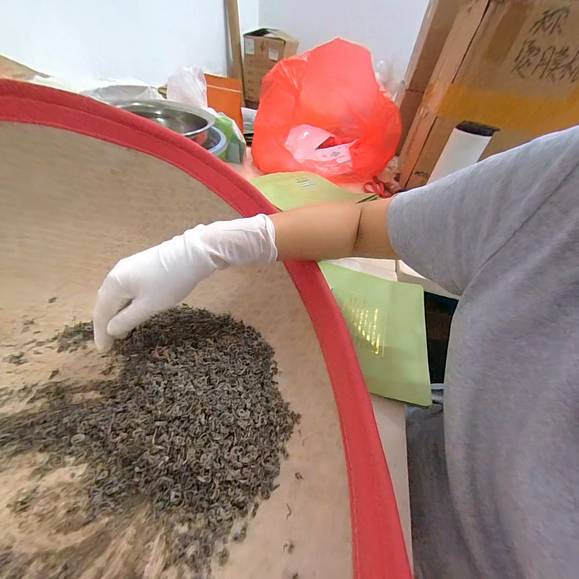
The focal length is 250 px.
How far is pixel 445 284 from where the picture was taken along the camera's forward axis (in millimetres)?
266

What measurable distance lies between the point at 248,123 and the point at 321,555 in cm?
110.7

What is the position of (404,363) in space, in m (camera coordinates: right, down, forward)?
(0.155, 0.099, 0.340)

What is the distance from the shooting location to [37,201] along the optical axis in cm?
39.9

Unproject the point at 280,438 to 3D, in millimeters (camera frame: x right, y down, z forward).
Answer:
(-9, 158, 267)

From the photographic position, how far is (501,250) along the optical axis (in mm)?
197

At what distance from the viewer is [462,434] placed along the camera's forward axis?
0.228 meters

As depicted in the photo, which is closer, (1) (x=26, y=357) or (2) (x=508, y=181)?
(2) (x=508, y=181)

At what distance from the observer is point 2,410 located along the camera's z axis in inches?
9.98

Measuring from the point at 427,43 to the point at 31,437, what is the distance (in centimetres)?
130.8

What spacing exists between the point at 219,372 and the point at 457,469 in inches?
9.61

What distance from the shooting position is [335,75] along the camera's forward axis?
775 millimetres

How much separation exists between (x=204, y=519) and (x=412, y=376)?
0.267 m

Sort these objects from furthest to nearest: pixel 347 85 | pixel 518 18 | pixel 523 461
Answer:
pixel 347 85
pixel 518 18
pixel 523 461

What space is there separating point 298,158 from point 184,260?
644 mm

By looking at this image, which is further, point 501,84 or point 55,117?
point 501,84

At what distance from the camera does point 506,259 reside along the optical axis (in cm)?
19.7

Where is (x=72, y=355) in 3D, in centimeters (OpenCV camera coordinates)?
(-25.9, 7.9, 30.2)

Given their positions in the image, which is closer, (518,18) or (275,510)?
(275,510)

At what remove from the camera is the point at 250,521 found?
0.220m

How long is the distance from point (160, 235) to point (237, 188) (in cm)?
15.0

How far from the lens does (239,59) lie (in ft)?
6.718

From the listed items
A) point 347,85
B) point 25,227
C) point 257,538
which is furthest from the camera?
point 347,85
